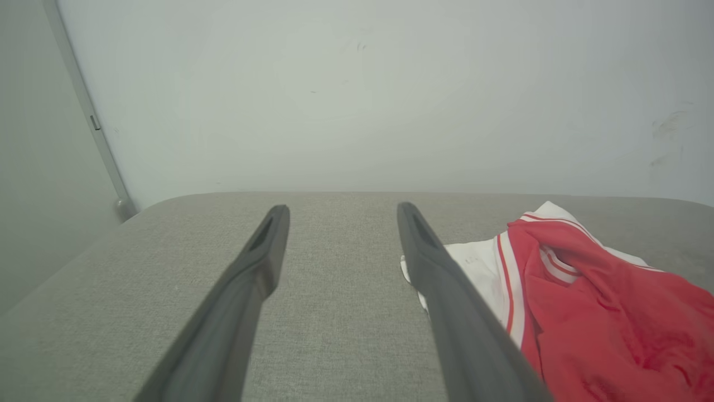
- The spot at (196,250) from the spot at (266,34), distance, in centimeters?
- The distance is about 46.8 cm.
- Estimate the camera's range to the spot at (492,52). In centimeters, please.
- Roughly 57.1 cm from the viewpoint.
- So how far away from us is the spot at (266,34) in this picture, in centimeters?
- 57.0 cm from the camera.
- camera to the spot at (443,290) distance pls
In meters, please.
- 0.068 m.
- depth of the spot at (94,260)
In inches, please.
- 13.5 in, roughly.
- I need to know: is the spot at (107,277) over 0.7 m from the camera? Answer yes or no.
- No.
